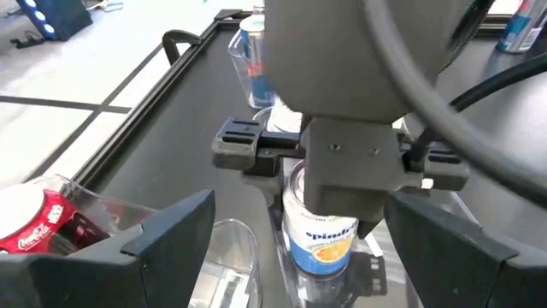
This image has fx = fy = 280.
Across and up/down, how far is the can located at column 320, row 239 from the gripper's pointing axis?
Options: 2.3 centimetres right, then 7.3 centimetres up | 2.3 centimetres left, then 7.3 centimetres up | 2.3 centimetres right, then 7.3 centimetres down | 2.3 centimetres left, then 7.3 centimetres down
2.3 centimetres right, then 7.3 centimetres down
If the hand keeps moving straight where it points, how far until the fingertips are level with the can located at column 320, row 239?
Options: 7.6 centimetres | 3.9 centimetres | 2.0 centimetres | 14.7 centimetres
7.6 centimetres
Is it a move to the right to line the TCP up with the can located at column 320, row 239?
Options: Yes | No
Yes
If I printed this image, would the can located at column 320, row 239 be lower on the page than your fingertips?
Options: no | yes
yes
